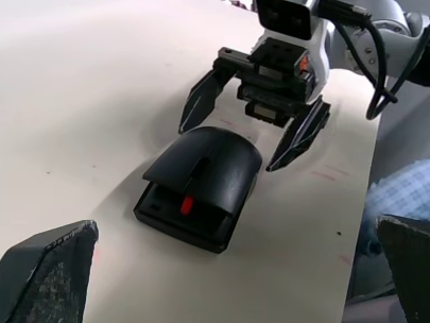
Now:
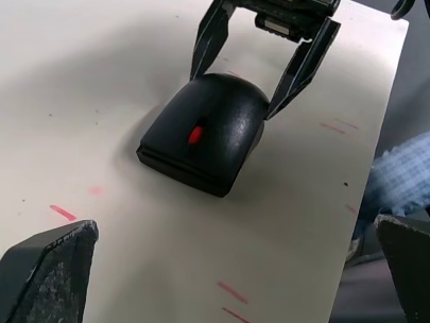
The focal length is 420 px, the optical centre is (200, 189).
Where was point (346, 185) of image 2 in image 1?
[339, 234]
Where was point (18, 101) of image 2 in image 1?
[13, 160]
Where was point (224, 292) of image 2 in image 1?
out of view
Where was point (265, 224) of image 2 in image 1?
[262, 279]
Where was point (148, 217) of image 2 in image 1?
[145, 277]
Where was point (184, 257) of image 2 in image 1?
[183, 319]
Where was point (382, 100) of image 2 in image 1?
[368, 143]
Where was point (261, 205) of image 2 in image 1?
[257, 259]
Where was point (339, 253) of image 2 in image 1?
[336, 306]
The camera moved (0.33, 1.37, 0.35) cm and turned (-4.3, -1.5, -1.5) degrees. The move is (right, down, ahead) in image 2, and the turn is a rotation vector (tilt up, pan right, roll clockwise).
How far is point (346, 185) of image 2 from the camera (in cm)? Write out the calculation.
Match in image 1: (339, 234)
Lens distortion: small
With the camera's turn undone = (339, 234) rotated by (4.3, 1.5, 1.5) degrees = (350, 206)
Shift in y = 206 - 185 = 21 px
Pixels from centre = 206 - 189 = 17 px
Depth = (focal length · move down - pixels from centre · move ahead) / shift = (420 · 1.37 - 17 · 0.35) / 21 = (575.4 - 5.95) / 21 = 569.45 / 21 = 27.1 cm
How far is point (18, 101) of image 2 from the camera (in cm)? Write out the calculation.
Match in image 1: (13, 160)
Lens distortion: small
With the camera's turn undone = (13, 160) rotated by (4.3, 1.5, 1.5) degrees = (26, 124)
Shift in y = 124 - 101 = 23 px
Pixels from centre = 124 - 189 = -65 px
Depth = (focal length · move down - pixels from centre · move ahead) / shift = (420 · 1.37 - (-65) · 0.35) / 23 = (575.4 - (-22.75)) / 23 = 598.15 / 23 = 26.0 cm
